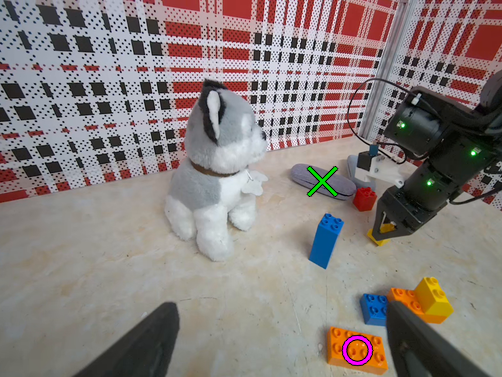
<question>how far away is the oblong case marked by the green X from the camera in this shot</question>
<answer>It's about 498 millimeters away.</answer>
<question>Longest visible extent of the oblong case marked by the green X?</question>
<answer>Roughly 157 millimeters at its longest.</answer>
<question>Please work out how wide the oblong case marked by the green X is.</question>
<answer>53 millimeters, roughly.</answer>
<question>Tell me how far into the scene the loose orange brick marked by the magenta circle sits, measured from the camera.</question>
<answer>The loose orange brick marked by the magenta circle sits about 252 millimeters away.</answer>
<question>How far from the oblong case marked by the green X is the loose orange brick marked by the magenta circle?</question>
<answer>Roughly 313 millimeters.</answer>
